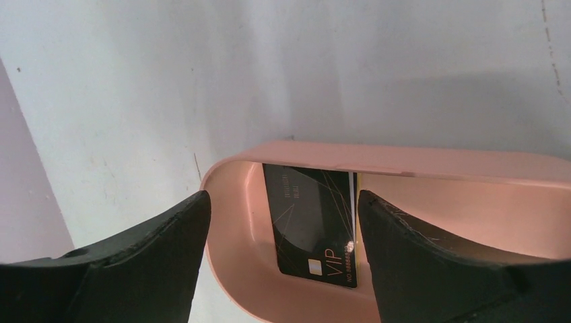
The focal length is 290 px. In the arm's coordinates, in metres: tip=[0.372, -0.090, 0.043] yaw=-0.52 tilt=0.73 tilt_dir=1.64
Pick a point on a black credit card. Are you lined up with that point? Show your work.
Black credit card: at (310, 193)
Spot straight below the gripper: (307, 178)
Offset right in the picture ≈ 0.002 m
Offset up in the picture ≈ -0.009 m
Picture right, in the arm's axes = (cos(yaw), sin(yaw)) = (cos(-0.52), sin(-0.52)) = (0.868, -0.497)
Picture up, in the arm's axes = (-sin(yaw), cos(yaw)) = (0.497, 0.868)
Move = offset right · picture right + offset up · picture up = 0.002 · (0.868, -0.497) + (-0.009) · (0.497, 0.868) = (-0.003, -0.009) m
Target = tip + move = (0.372, -0.090) + (-0.003, -0.009) = (0.369, -0.099) m
Length of the move = √((-0.003)² + (-0.009)²) = 0.009 m
Lined up (within 0.02 m)? 0.009 < 0.02, so yes
